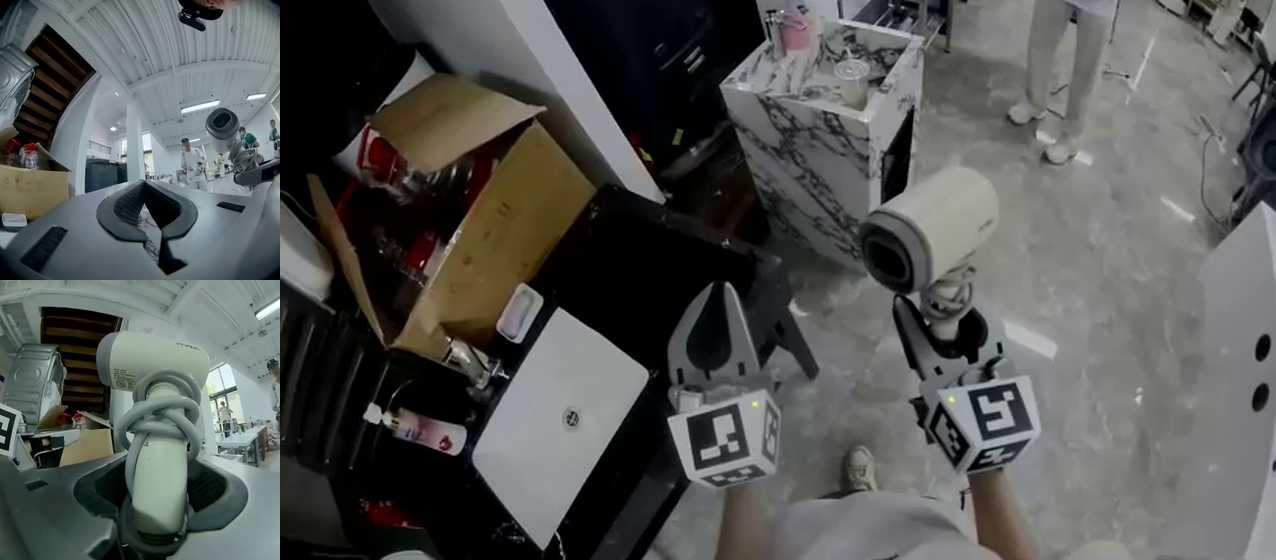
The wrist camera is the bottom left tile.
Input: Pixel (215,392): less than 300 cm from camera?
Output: no
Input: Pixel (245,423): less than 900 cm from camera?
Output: yes
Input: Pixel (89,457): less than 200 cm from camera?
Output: yes
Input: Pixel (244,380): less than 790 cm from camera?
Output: yes
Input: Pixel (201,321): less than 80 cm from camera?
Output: no
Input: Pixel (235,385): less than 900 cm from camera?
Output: yes
